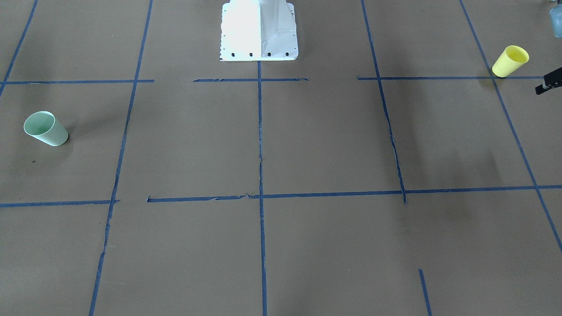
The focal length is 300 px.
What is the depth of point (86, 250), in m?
0.756
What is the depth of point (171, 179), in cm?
84.5
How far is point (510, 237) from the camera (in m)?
0.818
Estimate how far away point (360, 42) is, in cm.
108.0
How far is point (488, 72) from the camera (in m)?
1.058
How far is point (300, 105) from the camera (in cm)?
96.6
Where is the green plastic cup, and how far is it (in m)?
(43, 126), 0.848 m
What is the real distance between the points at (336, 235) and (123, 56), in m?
0.885
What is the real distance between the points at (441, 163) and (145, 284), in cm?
86.2
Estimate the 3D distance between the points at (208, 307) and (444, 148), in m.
0.796
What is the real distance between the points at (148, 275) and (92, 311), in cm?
13.8
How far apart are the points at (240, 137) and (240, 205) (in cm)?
20.9
